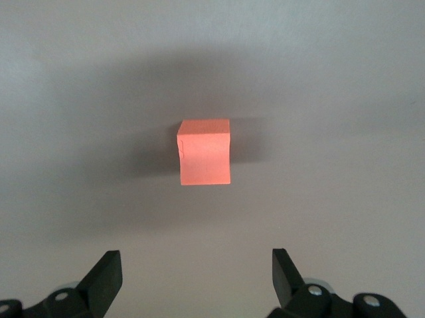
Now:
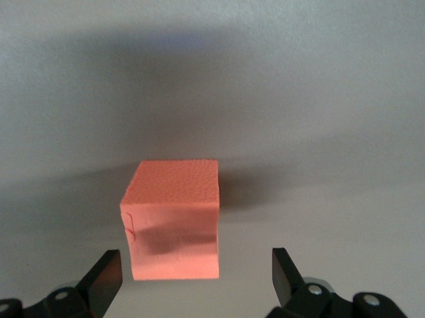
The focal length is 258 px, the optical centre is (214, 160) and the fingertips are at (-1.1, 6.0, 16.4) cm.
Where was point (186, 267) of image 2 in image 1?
[212, 175]
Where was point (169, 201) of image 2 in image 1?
[203, 133]
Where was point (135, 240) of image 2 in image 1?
[184, 157]
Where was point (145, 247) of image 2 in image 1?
[188, 161]
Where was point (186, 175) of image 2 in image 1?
[211, 124]
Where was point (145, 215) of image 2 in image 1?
[189, 141]
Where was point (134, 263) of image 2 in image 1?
[182, 172]
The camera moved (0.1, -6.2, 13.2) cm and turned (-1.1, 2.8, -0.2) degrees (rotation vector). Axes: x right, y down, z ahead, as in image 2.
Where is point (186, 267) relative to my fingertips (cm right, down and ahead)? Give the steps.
Match in image 1: (212, 175)
Lens distortion: small
With the camera's turn undone = (212, 175) rotated by (1.1, -2.8, 0.2) degrees = (199, 170)
Parallax in y = 170 - 267 = -97 px
Pixels from centre = 170 - 160 = 10 px
Depth = (focal length * move down - pixels from centre * move ahead) / parallax = (258 * (-6.2) - 10 * 13.2) / (-97) = (-1599.6 - 132) / (-97) = -1731.6 / (-97) = 17.9 cm
Right of the camera = (x - centre x) * depth / focal length = (186 - 214) * 17.9 / 258 = -1.9 cm
Down from the camera = (y - centre y) * depth / focal length = (267 - 160) * 17.9 / 258 = 7.4 cm
From the fingertips = (right, down, depth) - fingertips = (-1.9, 7.4, 17.9) - (-1.1, 6.0, 16.4) = (-0.8, 1.4, 1.5) cm
Between the fingers? maybe
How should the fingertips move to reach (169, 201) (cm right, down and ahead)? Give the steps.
Match in image 1: (203, 133)
Lens distortion: small
With the camera's turn undone = (203, 133) rotated by (1.1, -2.8, 0.2) degrees = (190, 128)
Parallax in y = 128 - 201 = -73 px
Pixels from centre = 128 - 160 = -32 px
Depth = (focal length * move down - pixels from centre * move ahead) / parallax = (258 * (-6.2) - (-32) * 13.2) / (-73) = (-1599.6 - (-422.4)) / (-73) = -1177.2 / (-73) = 16.1 cm
Right of the camera = (x - centre x) * depth / focal length = (169 - 214) * 16.1 / 258 = -2.8 cm
Down from the camera = (y - centre y) * depth / focal length = (201 - 160) * 16.1 / 258 = 2.6 cm
From the fingertips = (right, down, depth) - fingertips = (-2.8, 2.6, 16.1) - (-1.1, 6.0, 16.4) = (-1.7, -3.4, -0.3) cm
Between the fingers? no
